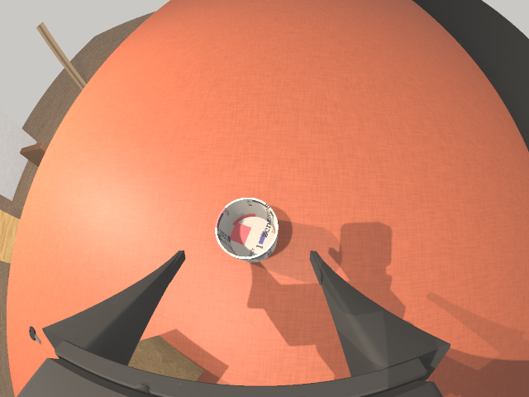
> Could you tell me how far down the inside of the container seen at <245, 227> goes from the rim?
1.6 inches
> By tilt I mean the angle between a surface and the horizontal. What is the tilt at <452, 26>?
90°
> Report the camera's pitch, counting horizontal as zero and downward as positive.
67°
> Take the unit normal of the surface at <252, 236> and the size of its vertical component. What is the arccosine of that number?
0°
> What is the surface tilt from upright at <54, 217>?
90°
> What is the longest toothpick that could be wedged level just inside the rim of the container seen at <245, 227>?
1.9 inches
